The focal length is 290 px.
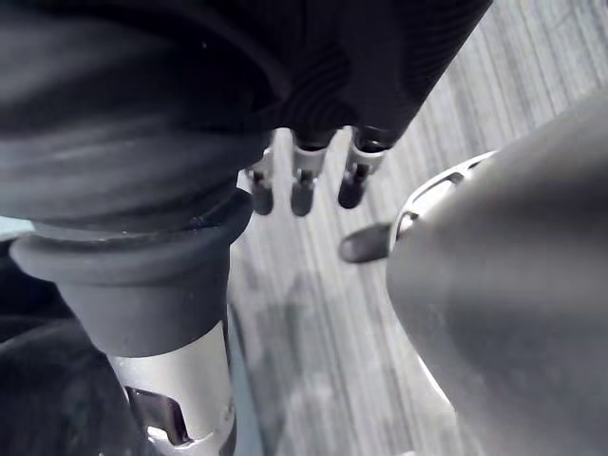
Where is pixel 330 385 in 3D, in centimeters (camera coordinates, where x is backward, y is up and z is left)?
(-61.3, -30.9, -7.2)

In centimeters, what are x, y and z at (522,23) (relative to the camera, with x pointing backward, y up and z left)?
(-51.0, 39.8, -41.2)

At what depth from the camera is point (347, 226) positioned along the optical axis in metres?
0.599

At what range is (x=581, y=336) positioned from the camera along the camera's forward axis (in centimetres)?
8.7

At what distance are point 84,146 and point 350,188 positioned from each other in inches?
6.32

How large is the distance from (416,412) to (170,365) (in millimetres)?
632

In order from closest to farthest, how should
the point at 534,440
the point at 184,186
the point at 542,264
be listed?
the point at 184,186 → the point at 542,264 → the point at 534,440

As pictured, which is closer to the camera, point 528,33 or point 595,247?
point 595,247

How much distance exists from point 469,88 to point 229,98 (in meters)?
0.649

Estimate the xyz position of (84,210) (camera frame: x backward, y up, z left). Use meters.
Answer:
(-0.049, 0.005, 0.036)

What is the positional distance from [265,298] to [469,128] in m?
0.539

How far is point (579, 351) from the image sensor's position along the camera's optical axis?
8.7cm

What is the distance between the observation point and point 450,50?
0.228 ft

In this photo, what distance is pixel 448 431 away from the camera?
1.776 feet

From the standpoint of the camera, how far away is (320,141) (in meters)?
0.125

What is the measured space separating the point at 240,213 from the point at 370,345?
58.6 centimetres

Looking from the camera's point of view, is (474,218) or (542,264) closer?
(542,264)

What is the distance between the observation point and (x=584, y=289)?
0.084 m

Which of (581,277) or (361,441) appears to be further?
(361,441)

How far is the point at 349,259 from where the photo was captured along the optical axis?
23.41 inches

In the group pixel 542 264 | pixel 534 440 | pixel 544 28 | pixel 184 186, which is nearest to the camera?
pixel 184 186

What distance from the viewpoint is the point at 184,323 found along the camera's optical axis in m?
0.071
